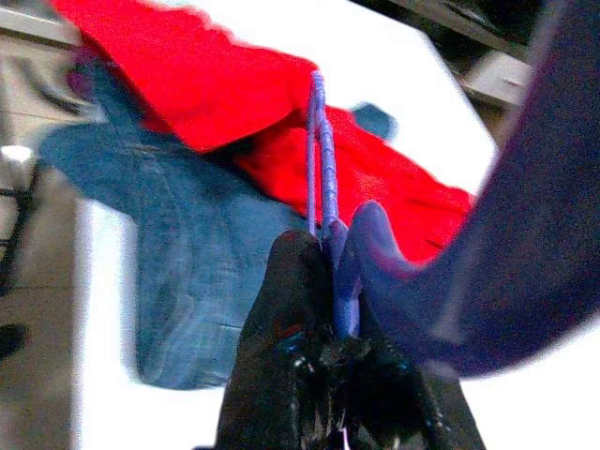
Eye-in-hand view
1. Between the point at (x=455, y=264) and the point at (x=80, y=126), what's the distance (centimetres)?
approx 30.5 centimetres
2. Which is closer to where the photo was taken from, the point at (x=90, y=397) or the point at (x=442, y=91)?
The closer one is the point at (x=90, y=397).
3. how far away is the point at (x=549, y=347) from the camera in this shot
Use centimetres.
It's 7.0 centimetres away.
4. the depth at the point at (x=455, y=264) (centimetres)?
Roughly 6.8 centimetres.
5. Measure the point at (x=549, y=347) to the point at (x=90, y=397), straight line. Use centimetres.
I'd say 21.8 centimetres.
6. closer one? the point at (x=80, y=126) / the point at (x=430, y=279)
Should be the point at (x=430, y=279).
